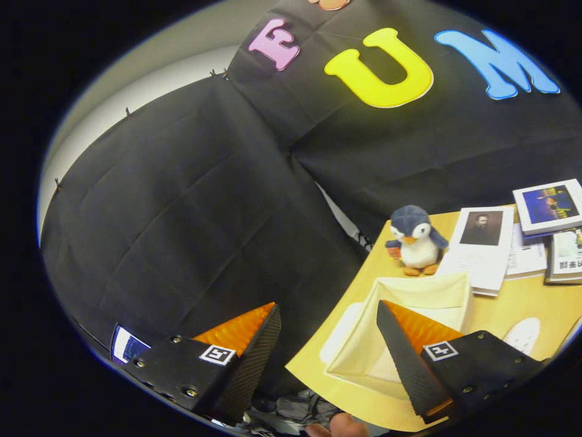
Prompt: Out of the storage box near <419, 294> and the plush penguin near <416, 240>, which is closer in?
Response: storage box

Prompt: Tell me how far into the scene the point at <450, 268> sits, measured from the camera. I need it in inches.
Response: 13.0

Prompt: I'd like the distance from the camera to the point at <341, 359>. I need it in inches.
Response: 10.6

Prompt: is the camera less than 50 inches away from the point at <264, 220>
(Y/N)
Response: Y

Prompt: How far is the point at <421, 194> from where the picture was taken, in inches?
Response: 26.0

